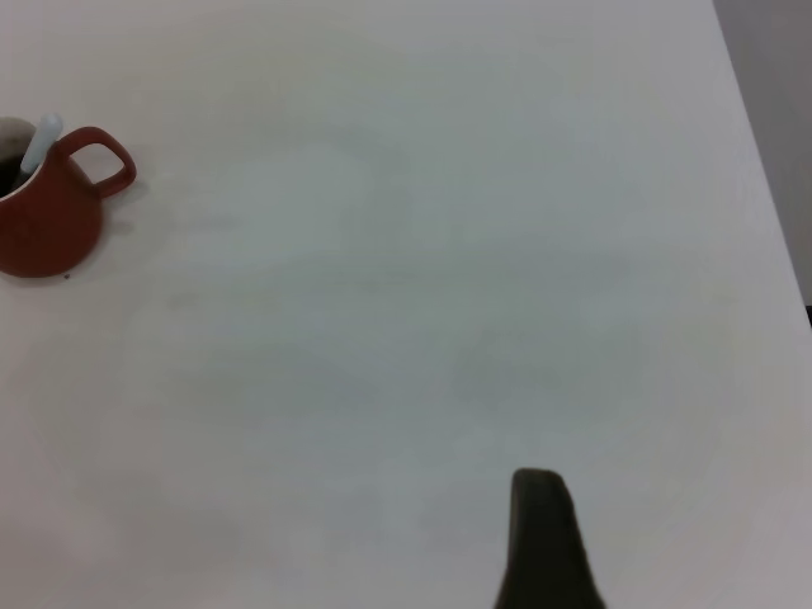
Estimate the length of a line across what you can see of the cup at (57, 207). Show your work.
True size ≈ 12.1 cm
Edges: (21, 277), (99, 129)
Size in pixels = √((99 - 21)² + (277 - 129)²) = 167 px
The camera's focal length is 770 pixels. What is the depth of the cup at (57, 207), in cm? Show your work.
Depth = focal length × true size / size in pixels = 770 × 12.1 / 167 = 55.8 cm
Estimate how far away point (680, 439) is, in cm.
49.8
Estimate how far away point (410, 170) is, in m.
0.611
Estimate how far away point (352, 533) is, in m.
0.475
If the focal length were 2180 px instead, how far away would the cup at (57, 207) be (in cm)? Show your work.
Depth = focal length × true size / size in pixels = 2180 × 12.1 / 167 = 158.0 cm
